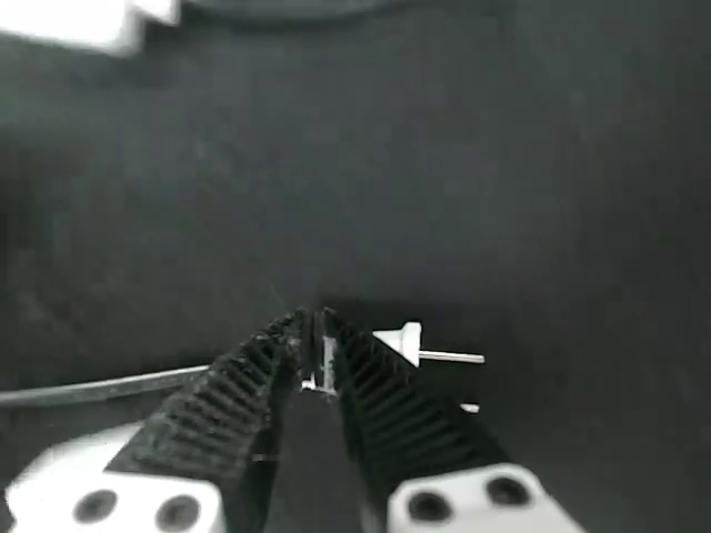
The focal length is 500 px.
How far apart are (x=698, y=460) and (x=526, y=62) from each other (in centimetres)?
11.3

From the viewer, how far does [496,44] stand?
0.344 feet

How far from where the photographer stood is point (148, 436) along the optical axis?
8.9 cm

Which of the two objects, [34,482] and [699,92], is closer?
[699,92]

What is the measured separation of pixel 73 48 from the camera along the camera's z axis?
0.106 metres

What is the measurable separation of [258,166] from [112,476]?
67 millimetres

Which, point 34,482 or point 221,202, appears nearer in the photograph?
point 221,202

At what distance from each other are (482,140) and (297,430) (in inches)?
3.37

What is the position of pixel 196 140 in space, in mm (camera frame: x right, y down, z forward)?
(-34, -26, 112)

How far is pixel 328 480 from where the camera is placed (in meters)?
0.137

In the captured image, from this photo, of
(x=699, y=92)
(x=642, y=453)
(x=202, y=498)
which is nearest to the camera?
(x=202, y=498)

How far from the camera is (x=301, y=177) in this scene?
0.113 metres

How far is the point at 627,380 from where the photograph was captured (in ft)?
0.415

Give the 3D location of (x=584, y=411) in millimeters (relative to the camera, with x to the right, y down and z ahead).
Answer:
(60, 39, 129)

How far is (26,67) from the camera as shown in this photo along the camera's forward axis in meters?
0.108

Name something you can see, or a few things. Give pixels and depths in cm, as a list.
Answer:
- small white two-prong plug [400,339]: 12.3 cm

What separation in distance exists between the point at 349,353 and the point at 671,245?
0.078 metres

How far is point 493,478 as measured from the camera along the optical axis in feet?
0.260
